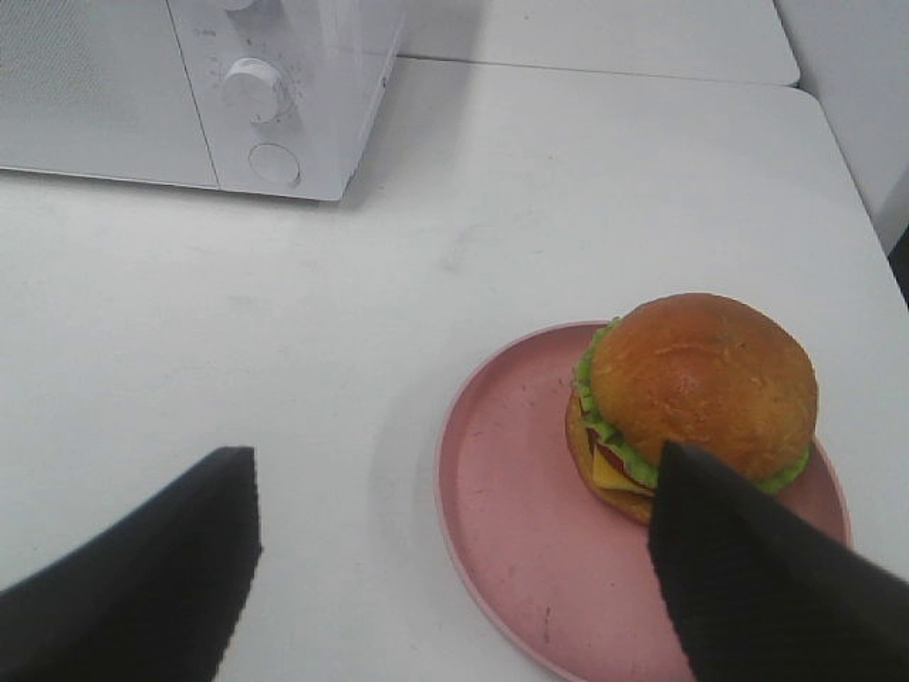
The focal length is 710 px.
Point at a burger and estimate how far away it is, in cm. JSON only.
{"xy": [696, 368], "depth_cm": 31.9}
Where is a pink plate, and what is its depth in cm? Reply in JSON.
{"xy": [554, 564], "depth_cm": 36.1}
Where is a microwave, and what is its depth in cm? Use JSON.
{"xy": [232, 95], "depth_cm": 45.2}
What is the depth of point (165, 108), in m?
0.49
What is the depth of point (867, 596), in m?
0.07
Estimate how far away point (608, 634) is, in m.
0.34
